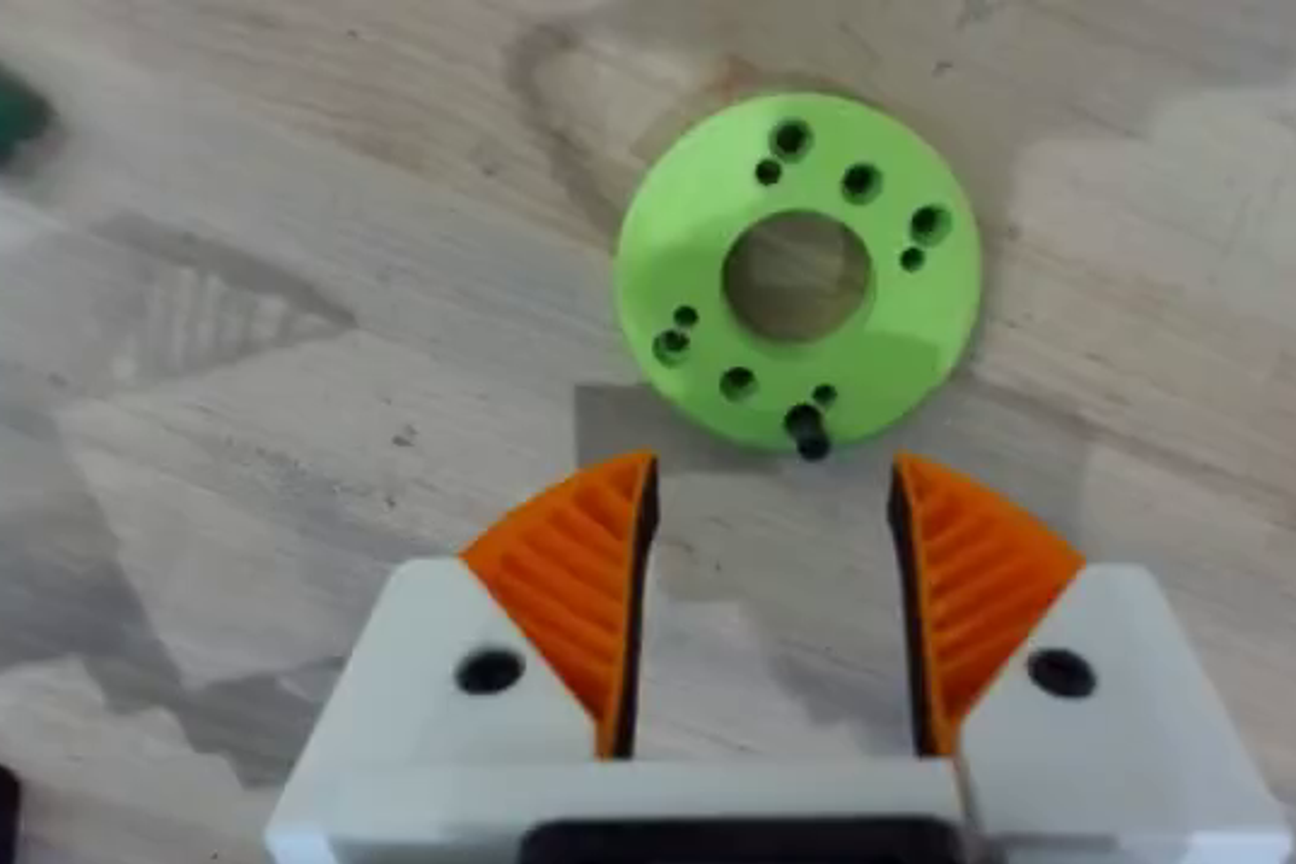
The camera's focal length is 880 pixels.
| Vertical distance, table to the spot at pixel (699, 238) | 0.8 inches |
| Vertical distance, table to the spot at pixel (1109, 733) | 6.4 inches |
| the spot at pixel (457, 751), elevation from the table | 6.5 inches |
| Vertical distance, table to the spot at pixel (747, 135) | 0.8 inches |
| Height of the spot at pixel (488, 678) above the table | 6.1 inches |
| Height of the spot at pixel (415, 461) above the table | 0.0 inches |
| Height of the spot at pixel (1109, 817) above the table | 6.8 inches |
